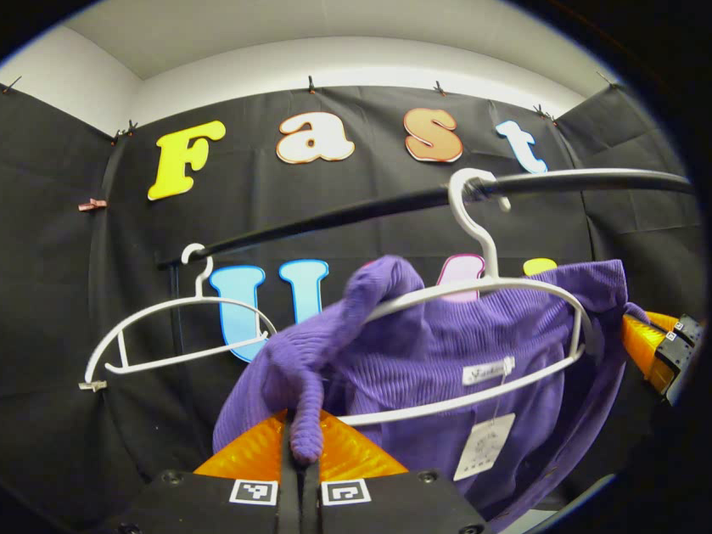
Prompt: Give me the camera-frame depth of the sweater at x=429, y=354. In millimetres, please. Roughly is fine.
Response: 184 mm.

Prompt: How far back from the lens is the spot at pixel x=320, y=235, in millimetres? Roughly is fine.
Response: 714 mm.

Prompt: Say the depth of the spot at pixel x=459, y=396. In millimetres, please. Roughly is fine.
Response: 180 mm.

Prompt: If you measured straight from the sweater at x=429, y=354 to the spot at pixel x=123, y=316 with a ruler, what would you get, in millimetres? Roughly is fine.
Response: 936 mm.

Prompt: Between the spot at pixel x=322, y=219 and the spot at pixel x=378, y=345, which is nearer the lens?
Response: The spot at pixel x=378, y=345.

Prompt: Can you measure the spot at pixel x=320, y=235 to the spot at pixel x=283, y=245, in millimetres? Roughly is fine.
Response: 105 mm.

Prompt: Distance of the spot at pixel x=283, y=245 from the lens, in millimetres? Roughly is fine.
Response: 706 mm.

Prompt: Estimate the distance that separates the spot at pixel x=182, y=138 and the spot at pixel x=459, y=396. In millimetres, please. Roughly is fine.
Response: 1098 mm.

